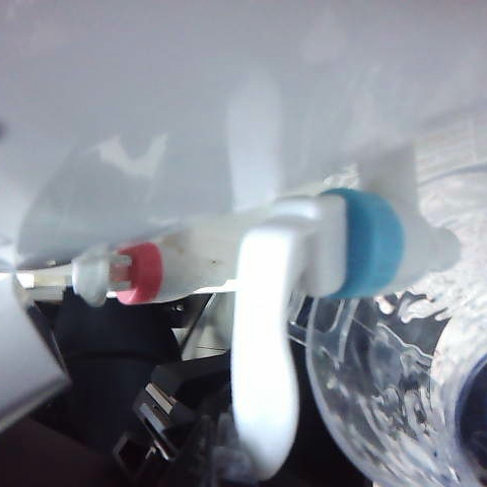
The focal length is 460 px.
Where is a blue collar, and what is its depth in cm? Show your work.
Position in the image: (364, 244)
Edge pixels: (362, 190), (364, 296)
Size in pixels = sqrt((364 - 362)**2 + (296 - 190)**2) = 106 px
Physical size ~ 2.3 cm
Depth = focal length * physical size / size in pixels = 460 * 2.3 / 106 = 10.0 cm
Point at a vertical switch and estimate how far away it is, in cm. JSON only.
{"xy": [266, 356], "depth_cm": 8.4}
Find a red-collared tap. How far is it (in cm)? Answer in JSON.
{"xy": [140, 273], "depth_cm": 17.9}
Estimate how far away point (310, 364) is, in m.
0.139
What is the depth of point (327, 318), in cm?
14.8
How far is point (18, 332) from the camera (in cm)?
9.2
